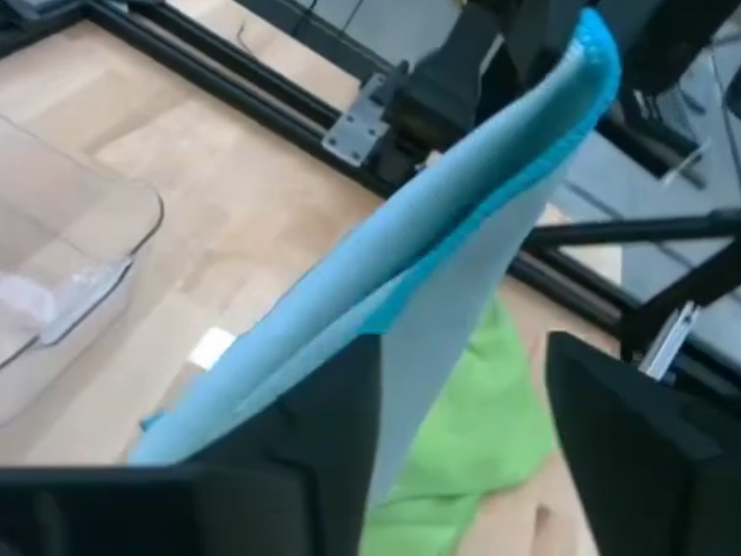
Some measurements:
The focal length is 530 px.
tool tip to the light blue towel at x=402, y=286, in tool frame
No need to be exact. 0.01 metres left / 0.02 metres up / 0.00 metres back
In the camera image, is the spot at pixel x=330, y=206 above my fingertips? Yes
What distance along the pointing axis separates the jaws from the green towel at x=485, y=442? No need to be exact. Approx. 0.29 metres
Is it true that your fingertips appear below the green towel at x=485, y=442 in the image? No
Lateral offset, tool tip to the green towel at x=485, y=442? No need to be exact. 0.05 metres right
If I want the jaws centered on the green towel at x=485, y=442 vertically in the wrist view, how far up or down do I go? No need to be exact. 0.25 metres down
